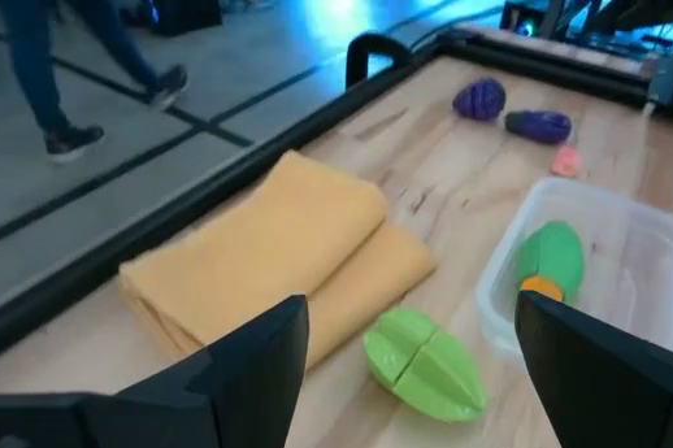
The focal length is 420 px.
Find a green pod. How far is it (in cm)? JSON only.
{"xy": [421, 362], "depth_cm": 23.7}
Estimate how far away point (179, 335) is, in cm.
25.2
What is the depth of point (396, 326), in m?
0.25
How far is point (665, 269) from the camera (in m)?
0.31
